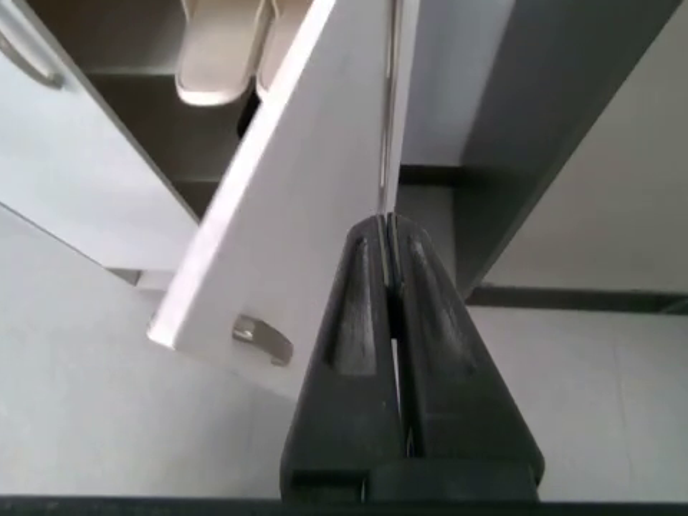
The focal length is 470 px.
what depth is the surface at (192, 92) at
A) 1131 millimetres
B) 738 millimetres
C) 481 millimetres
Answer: C
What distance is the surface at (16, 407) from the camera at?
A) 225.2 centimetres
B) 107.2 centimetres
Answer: B
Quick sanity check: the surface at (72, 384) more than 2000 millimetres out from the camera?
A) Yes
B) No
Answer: B
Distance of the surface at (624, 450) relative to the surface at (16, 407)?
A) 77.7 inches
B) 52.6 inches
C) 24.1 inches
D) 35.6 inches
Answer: B
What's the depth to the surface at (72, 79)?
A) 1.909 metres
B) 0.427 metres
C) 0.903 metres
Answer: B
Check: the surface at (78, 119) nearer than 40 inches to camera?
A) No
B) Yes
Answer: B
